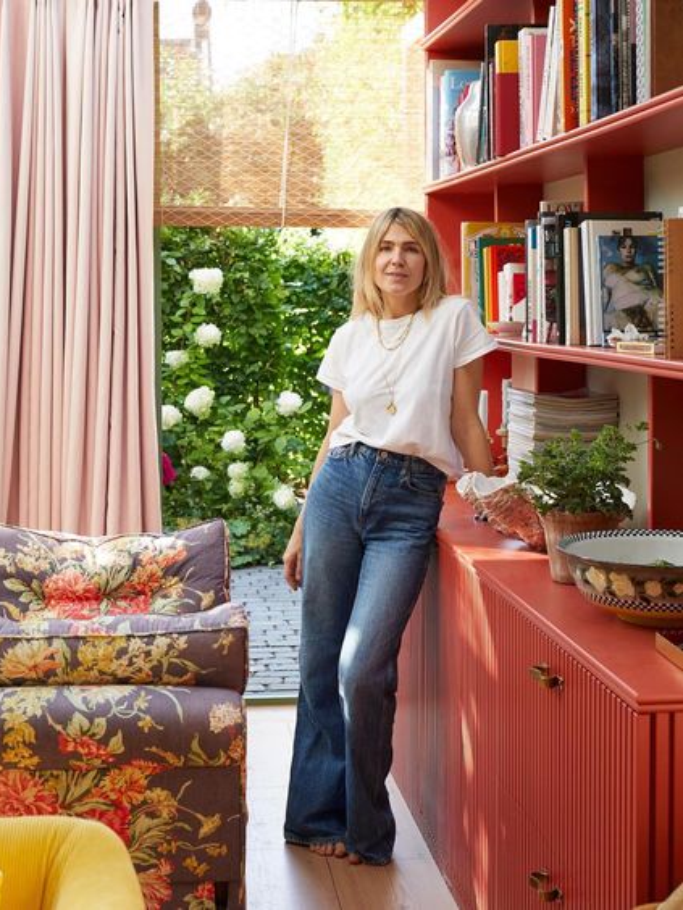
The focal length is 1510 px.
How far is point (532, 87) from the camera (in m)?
3.54
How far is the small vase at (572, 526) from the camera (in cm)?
289.3
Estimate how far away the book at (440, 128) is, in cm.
450.0
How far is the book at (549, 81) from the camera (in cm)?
328.5
